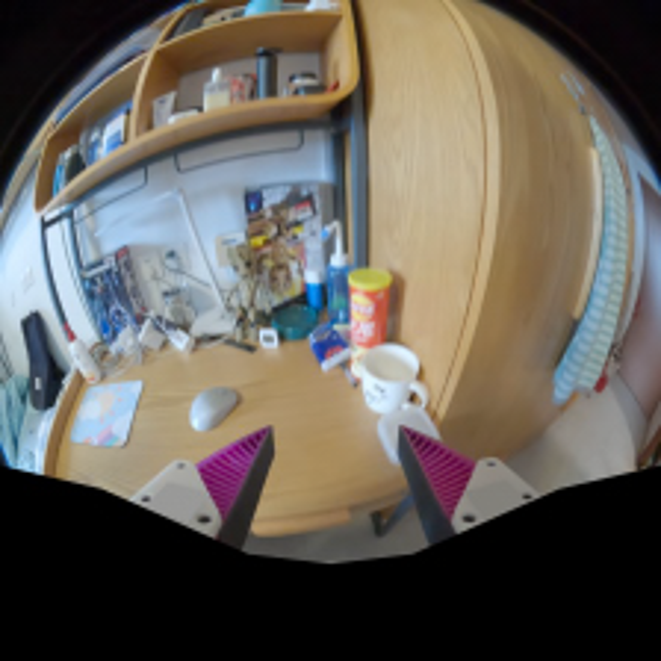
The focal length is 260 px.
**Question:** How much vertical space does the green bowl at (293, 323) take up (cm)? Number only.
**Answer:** 3.5

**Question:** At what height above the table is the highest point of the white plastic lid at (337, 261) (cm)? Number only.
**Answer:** 18.7

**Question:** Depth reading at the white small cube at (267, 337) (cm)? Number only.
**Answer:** 61.2

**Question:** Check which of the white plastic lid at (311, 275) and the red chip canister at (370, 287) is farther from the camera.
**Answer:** white plastic lid

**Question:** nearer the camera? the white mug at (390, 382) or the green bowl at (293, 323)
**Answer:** white mug

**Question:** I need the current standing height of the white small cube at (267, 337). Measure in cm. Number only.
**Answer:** 3.9

